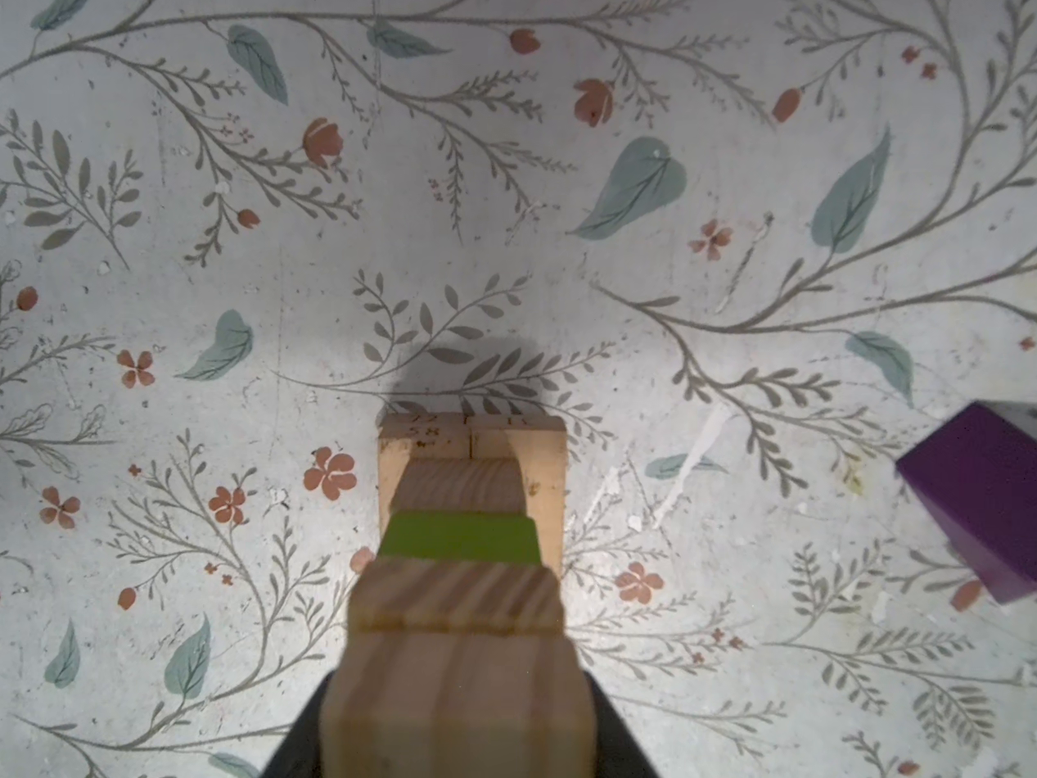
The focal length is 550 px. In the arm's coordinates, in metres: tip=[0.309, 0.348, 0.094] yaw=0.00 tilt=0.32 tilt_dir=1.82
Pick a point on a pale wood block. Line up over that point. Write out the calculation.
Pale wood block: pixel (457, 720)
Spot straight below the gripper: (476, 510)
Error right in the image ≈ 0.004 m
Error up in the image ≈ 0.023 m (measured parallel to the ground, though from here the point appears below the landing spot)
Image right, in the arm's axes = (cos(yaw), sin(yaw)) = (cos(0.00), sin(0.00)) = (1.000, 0.000)
Image up, in the arm's axes = (-sin(yaw), cos(yaw)) = (0.000, 1.000)
Move = error right × image right + error up × image up = 0.004 × (1.000, 0.000) + 0.023 × (0.000, 1.000) = (0.004, 0.023) m
New position = tip + move = (0.309, 0.348) + (0.004, 0.023) = (0.313, 0.371) m
Distance to move = √(0.004² + 0.023²) = 0.023 m
Already lined up (within 0.02 m)? 0.023 ≥ 0.02, so no
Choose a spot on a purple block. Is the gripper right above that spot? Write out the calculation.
Purple block: pixel (1025, 515)
Spot straight below the gripper: (476, 510)
Error right in the image ≈ 0.149 m
Error up in the image ≈ 0.009 m
Image right, in the arm's axes = (cos(yaw), sin(yaw)) = (cos(0.00), sin(0.00)) = (1.000, 0.000)
Image up, in the arm's axes = (-sin(yaw), cos(yaw)) = (0.000, 1.000)
Move = error right × image right + error up × image up = 0.149 × (1.000, 0.000) + 0.009 × (0.000, 1.000) = (0.149, 0.009) m
New position = tip + move = (0.309, 0.348) + (0.149, 0.009) = (0.458, 0.357) m
Distance to move = √(0.149² + 0.009²) = 0.149 m
Lined up (within 0.02 m)? 0.149 ≥ 0.02, so no
